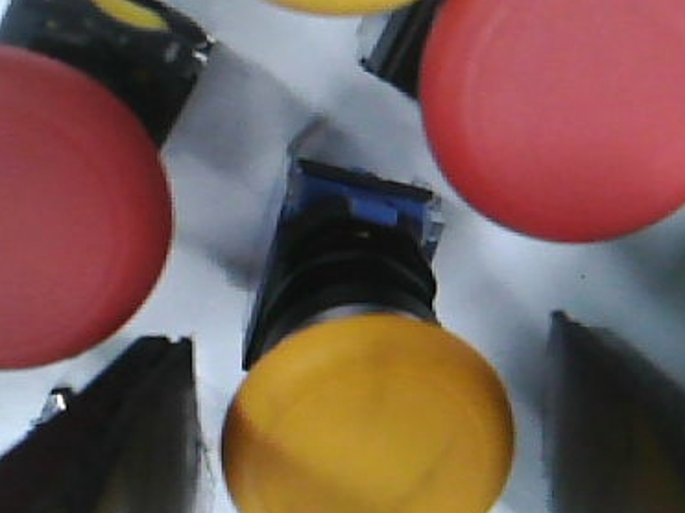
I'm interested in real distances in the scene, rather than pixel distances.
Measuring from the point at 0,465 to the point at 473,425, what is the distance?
57mm

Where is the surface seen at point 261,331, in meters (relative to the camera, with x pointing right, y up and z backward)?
(-0.013, -0.012, -0.146)

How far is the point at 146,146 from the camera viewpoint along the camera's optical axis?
4.02 inches

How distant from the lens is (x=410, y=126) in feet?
0.583

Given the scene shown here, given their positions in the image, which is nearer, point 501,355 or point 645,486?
point 645,486

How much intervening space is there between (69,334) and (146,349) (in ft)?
0.035

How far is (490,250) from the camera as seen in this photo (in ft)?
0.624

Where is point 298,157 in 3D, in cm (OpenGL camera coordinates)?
(-0.8, 1.8, -16.7)

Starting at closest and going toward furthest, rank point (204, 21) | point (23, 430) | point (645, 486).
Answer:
point (645, 486) < point (204, 21) < point (23, 430)

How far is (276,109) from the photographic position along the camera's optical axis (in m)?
0.175

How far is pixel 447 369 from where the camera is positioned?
114 mm

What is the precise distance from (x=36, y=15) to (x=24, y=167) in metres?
0.038

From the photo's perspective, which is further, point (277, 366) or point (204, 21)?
point (204, 21)

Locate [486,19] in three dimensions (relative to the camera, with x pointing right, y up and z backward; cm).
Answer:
(1.5, 2.5, -9.4)

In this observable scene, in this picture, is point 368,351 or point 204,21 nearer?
point 368,351

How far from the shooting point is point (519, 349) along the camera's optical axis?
201mm

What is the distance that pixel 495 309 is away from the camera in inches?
7.73

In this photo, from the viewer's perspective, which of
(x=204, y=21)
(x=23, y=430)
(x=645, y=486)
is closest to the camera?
(x=645, y=486)

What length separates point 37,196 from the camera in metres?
0.099

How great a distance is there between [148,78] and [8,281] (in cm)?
4.1

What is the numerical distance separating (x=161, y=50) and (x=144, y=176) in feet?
0.115

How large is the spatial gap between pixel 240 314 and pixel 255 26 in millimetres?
61

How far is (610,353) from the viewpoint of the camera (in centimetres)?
10.8
